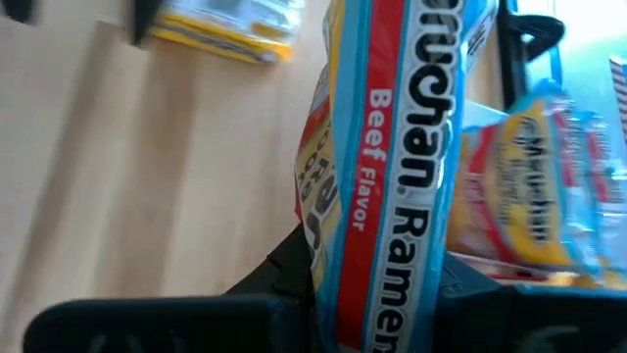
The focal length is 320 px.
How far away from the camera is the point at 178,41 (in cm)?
26.4

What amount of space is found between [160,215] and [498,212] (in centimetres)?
25.5

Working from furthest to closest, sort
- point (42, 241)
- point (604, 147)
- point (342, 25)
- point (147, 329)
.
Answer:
1. point (604, 147)
2. point (42, 241)
3. point (342, 25)
4. point (147, 329)

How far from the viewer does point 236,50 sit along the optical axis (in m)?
0.264

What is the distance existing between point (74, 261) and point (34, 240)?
0.092 ft

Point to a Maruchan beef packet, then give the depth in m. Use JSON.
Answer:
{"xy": [393, 168], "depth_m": 0.054}

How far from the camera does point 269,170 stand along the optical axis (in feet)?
0.877

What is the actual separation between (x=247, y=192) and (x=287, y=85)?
105mm

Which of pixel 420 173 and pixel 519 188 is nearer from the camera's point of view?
pixel 420 173

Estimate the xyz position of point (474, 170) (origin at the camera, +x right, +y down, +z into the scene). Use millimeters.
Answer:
(129, -5, 264)

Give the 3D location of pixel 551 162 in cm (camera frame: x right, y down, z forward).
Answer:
(16.1, -1.0, 22.0)

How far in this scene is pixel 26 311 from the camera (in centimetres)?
20.0

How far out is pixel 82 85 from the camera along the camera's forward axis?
23.8 centimetres

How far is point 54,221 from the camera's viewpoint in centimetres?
21.4

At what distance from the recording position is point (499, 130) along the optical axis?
0.818ft

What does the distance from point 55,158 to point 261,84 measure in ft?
0.533

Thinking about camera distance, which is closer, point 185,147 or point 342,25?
point 342,25

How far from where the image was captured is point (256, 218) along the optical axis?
0.255m
